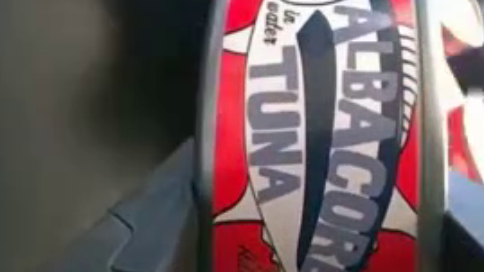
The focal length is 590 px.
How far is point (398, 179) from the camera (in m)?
0.075
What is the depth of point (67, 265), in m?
0.064
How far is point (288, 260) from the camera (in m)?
0.077
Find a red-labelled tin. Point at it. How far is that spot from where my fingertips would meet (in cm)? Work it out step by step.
Where the fingertips would meet: pixel (307, 164), depth ≈ 10.9 cm
Red-labelled tin: pixel (322, 123), depth ≈ 7.7 cm
Forward = object depth - fingertip depth = 7.7 - 10.9 = -3.2 cm
Right of the fingertips ≈ -0.1 cm
Down from the fingertips ≈ -1.1 cm
Straight-line distance = √(forward² + right² + down²) = √((-3.2)² + (-0.1)² + (-1.1)²) = 3.4 cm
